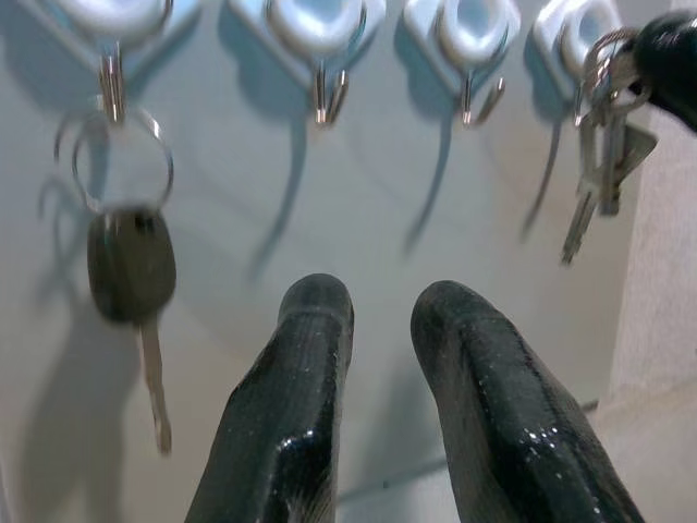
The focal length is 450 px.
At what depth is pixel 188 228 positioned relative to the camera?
14.1 centimetres

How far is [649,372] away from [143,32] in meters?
0.340

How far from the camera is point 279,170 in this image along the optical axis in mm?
150

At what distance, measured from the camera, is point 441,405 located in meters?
0.086

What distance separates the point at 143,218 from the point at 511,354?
10.2cm

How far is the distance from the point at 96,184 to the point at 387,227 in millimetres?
102

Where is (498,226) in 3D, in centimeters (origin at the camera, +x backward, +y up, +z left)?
(-19.8, 1.5, -6.5)

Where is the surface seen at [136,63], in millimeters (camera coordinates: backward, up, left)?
(-122, 56, 63)

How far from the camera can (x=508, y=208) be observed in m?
0.197

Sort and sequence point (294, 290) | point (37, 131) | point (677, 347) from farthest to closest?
point (677, 347), point (37, 131), point (294, 290)

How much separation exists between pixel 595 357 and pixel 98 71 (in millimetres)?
279

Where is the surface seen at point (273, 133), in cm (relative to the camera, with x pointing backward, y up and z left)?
(-14.6, 4.3, 2.8)

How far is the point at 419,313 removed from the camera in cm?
9.6

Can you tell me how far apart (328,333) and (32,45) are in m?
0.114

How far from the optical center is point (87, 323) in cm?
13.5

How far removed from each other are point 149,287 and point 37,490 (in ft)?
0.294

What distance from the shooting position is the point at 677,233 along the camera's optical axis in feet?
0.873

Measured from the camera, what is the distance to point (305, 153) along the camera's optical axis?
0.152m

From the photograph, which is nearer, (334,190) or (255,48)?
(255,48)

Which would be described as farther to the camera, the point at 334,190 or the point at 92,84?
the point at 334,190

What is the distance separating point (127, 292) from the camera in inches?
4.30

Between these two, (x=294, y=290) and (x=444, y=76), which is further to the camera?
(x=444, y=76)

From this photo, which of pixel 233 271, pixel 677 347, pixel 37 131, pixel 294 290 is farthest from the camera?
pixel 677 347
